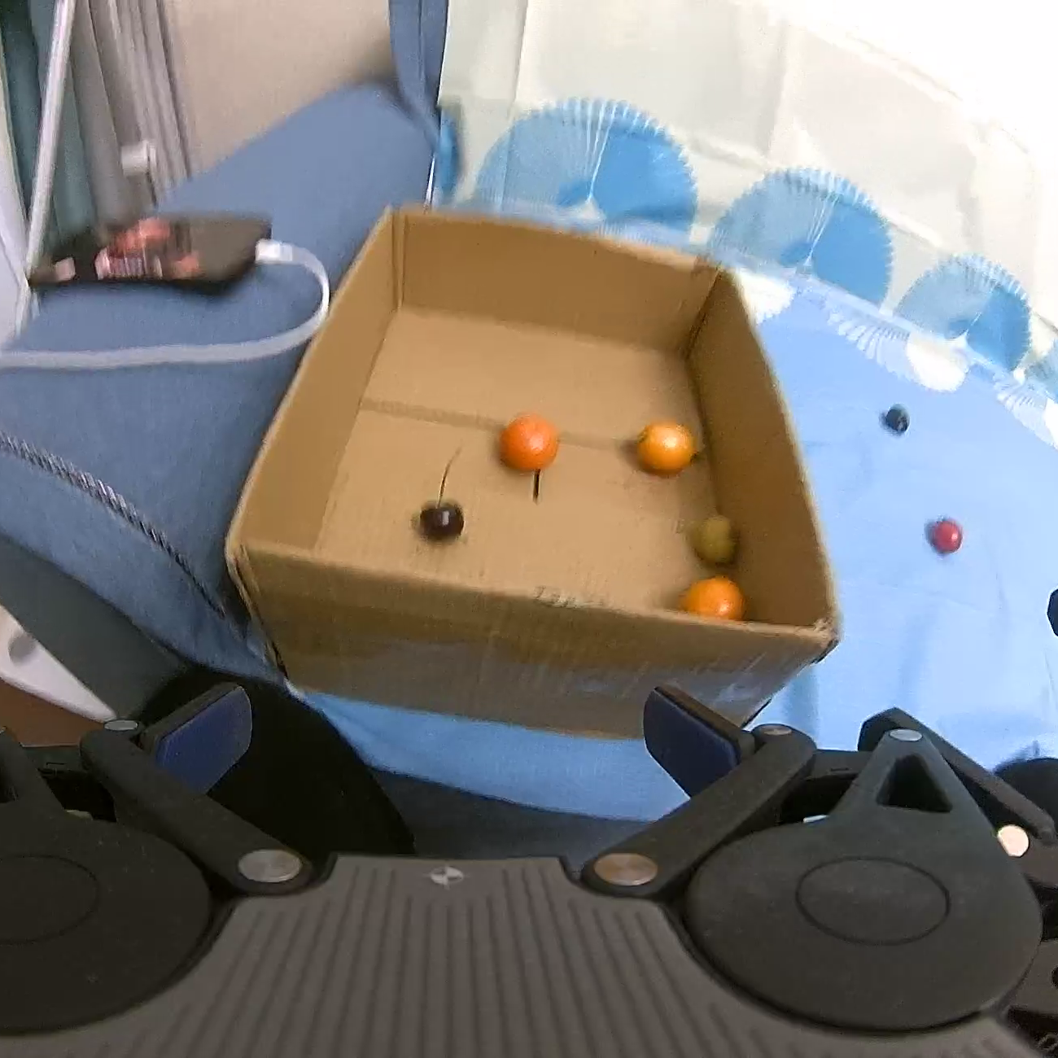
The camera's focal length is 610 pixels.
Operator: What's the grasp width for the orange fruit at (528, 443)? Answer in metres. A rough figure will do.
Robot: approximately 0.04 m
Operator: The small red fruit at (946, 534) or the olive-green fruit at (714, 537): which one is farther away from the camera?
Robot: the small red fruit
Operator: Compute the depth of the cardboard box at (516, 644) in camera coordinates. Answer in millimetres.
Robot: approximately 263 mm
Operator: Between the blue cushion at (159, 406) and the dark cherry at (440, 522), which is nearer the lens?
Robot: the blue cushion
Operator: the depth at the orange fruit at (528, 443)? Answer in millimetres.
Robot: approximately 392 mm
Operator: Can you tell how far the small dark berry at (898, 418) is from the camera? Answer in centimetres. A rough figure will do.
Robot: approximately 49 cm
